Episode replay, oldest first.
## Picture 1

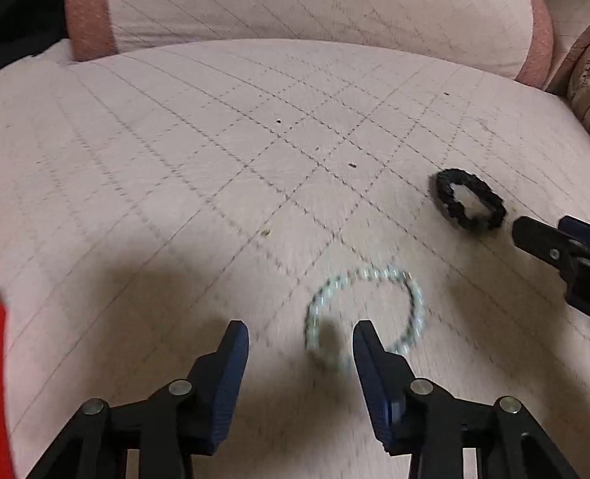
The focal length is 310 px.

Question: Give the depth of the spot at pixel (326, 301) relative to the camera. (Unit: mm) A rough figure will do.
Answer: about 147 millimeters

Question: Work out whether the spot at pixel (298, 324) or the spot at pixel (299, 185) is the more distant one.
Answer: the spot at pixel (299, 185)

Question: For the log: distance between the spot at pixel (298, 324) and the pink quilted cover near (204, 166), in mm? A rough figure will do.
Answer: about 112 millimeters

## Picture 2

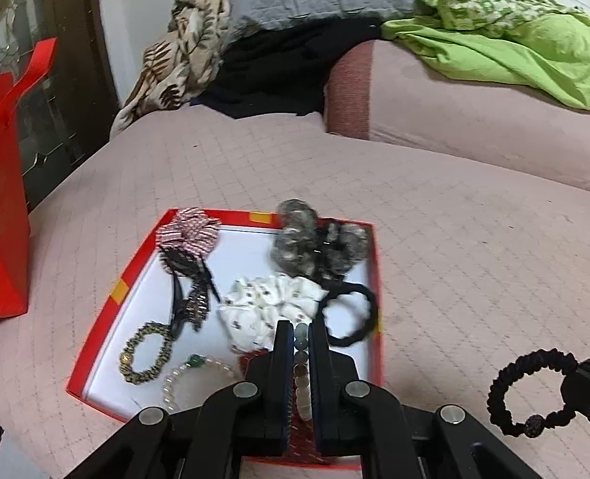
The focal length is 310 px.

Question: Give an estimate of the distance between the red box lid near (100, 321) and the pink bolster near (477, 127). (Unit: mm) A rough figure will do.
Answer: about 715 millimeters

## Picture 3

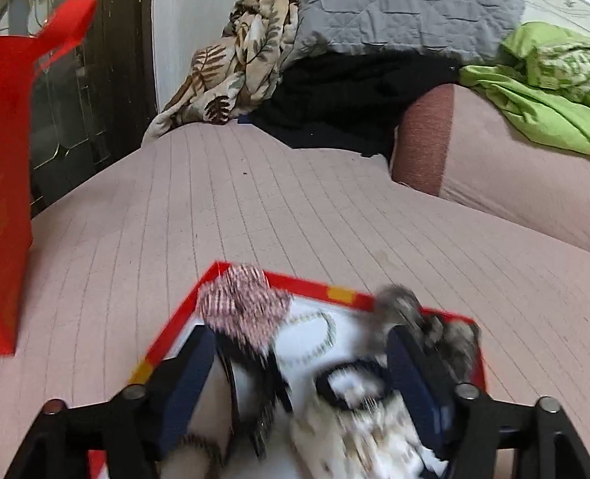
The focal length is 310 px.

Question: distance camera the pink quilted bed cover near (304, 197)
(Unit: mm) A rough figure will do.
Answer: about 462 millimeters

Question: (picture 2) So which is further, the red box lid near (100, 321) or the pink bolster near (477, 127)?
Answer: the pink bolster

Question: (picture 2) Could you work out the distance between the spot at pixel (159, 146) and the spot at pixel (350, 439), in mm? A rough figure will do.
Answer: about 668 millimeters

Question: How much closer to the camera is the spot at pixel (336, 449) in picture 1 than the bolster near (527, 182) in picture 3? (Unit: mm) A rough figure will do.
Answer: 339 millimeters

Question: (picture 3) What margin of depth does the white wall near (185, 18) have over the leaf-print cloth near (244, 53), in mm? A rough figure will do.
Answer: about 219 millimeters

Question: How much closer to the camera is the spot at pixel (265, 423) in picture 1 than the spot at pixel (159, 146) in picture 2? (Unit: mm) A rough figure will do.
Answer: 483 millimeters

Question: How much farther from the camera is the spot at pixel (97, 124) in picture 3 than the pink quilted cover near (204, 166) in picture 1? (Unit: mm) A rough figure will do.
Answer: 608 millimeters

